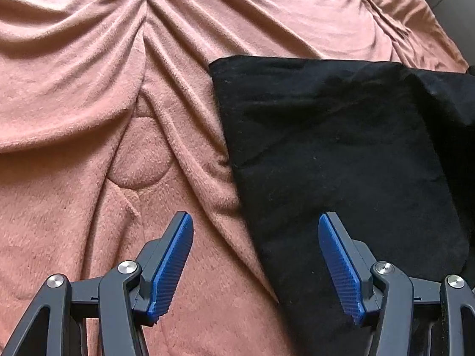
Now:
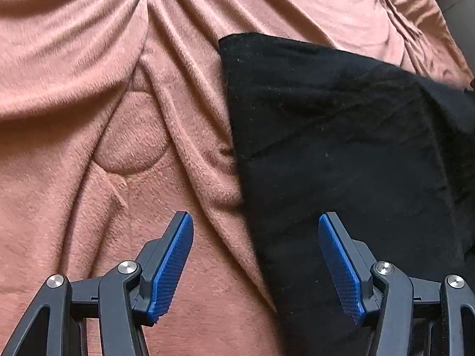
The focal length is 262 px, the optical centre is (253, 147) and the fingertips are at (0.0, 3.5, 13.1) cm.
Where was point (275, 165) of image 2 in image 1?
[266, 170]
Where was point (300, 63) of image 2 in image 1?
[285, 77]
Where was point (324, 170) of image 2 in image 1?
[312, 171]
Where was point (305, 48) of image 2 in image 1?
[289, 63]
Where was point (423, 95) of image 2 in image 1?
[412, 90]
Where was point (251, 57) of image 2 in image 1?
[237, 78]
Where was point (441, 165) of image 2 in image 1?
[436, 156]
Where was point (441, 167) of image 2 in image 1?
[436, 158]
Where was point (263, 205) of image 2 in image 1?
[258, 206]
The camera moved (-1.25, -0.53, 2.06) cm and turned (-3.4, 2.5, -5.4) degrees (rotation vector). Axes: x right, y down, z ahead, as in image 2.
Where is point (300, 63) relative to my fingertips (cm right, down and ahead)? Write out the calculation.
Same point in image 1: (285, 77)
Lens distortion: small
Corrected for the turn = (285, 77) rotated by (3.4, -2.5, 5.4) degrees = (281, 63)
Shift in x = 281 - 300 = -19 px
Pixels from centre = 281 - 253 = 28 px
Depth = (focal length · move right - pixels from centre · move ahead) / shift = (262 · (-1.25) - 28 · 2.06) / (-19) = (-327.5 - 57.68) / (-19) = -385.18 / (-19) = 20.3 cm
Right of the camera ≈ 3.8 cm
Down from the camera ≈ -6.8 cm
Offset = (right, down, depth) - fingertips = (3.8, -6.8, 20.3) - (0.0, 3.5, 13.1) = (3.8, -10.3, 7.2) cm
Is that point where the fingertips would close? no
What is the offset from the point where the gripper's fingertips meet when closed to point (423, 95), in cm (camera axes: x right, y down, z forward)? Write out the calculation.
Same point in image 1: (412, 90)
Lens distortion: too large to triangulate
Depth by eye ≈ 24.2 cm
Right of the camera ≈ 18.8 cm
Down from the camera ≈ -5.7 cm
Offset = (right, down, depth) - fingertips = (18.8, -5.7, 24.2) - (0.0, 3.5, 13.1) = (18.8, -9.2, 11.1) cm
Is that point where the fingertips would close? no
